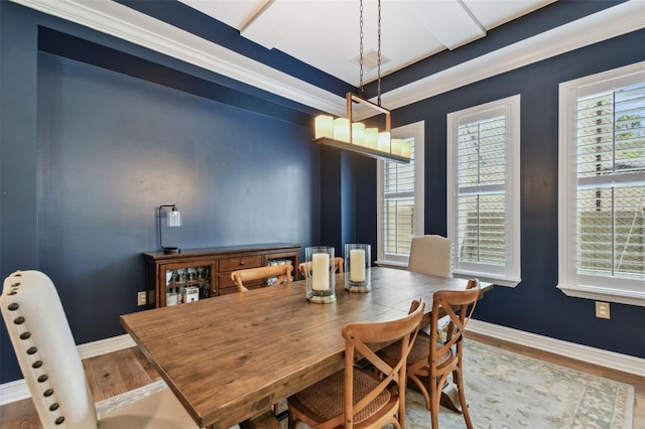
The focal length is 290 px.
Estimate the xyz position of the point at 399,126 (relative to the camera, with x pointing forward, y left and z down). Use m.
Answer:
(3.90, -1.04, -1.19)

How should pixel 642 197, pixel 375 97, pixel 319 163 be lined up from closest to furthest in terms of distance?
pixel 642 197 < pixel 375 97 < pixel 319 163

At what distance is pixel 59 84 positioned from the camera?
8.21 ft

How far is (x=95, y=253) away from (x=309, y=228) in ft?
8.58

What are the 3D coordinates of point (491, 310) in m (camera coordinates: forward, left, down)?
(3.05, -1.78, 1.02)

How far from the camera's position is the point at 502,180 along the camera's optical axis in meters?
2.99

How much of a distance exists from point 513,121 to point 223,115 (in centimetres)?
320

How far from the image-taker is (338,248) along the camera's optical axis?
425cm

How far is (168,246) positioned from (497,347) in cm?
343

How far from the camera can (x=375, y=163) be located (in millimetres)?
4207

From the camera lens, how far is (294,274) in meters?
3.63

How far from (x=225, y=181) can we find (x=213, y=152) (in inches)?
14.5

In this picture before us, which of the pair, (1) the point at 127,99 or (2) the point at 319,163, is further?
(2) the point at 319,163

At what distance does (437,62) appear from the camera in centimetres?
314

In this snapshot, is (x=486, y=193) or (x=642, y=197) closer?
(x=642, y=197)

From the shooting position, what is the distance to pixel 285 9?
2371mm

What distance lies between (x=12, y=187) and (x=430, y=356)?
2930mm

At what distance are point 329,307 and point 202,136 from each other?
2.69m

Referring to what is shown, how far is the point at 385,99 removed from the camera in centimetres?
383

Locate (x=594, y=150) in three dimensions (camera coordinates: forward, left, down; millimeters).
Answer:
(2473, -2329, -549)

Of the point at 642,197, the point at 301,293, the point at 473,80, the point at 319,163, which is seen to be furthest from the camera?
the point at 319,163

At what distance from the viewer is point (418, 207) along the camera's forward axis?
3682 mm
